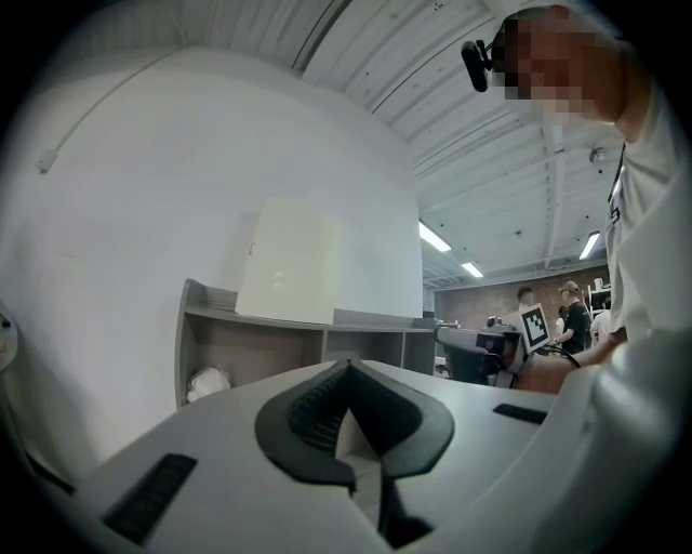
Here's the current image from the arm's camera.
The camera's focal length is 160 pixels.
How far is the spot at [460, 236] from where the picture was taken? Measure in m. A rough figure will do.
2.89 metres

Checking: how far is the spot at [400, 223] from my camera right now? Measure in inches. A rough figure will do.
35 inches

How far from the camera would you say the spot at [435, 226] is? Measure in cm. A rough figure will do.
274 centimetres

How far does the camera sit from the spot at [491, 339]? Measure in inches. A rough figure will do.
7 inches

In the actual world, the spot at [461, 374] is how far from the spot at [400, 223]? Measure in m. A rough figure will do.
0.84 metres

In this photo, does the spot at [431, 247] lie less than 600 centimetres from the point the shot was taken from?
Yes

